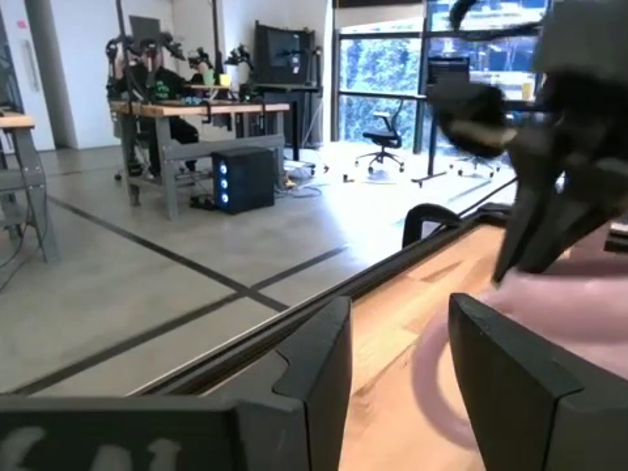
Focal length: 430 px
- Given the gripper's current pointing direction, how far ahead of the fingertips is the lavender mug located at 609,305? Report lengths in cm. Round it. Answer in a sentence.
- Counting only the direction the gripper points, the lavender mug located at 609,305 is ahead of the jaw tips by 6 cm.
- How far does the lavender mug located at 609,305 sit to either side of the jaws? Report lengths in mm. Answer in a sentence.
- The lateral move that lines the hand up with the lavender mug located at 609,305 is 94 mm right.
